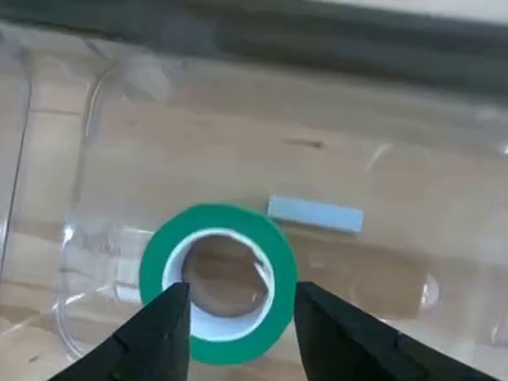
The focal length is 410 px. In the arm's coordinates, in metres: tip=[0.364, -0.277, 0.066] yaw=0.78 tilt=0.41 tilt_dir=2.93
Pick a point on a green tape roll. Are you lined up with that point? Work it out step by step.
Green tape roll: at (231, 339)
Spot straight below the gripper: (265, 276)
Error right in the image ≈ -0.012 m
Error up in the image ≈ -0.023 m
Image right, in the arm's axes = (cos(yaw), sin(yaw)) = (cos(0.78), sin(0.78)) = (0.711, 0.703)
Image up, in the arm's axes = (-sin(yaw), cos(yaw)) = (-0.703, 0.711)
Move = error right · image right + error up · image up = -0.012 · (0.711, 0.703) + (-0.023) · (-0.703, 0.711) = (0.008, -0.025) m
Target = tip + move = (0.364, -0.277) + (0.008, -0.025) = (0.372, -0.302) m
Length of the move = √(0.008² + (-0.025)²) = 0.026 m
Lined up (within 0.02 m)? 0.026 ≥ 0.02, so no
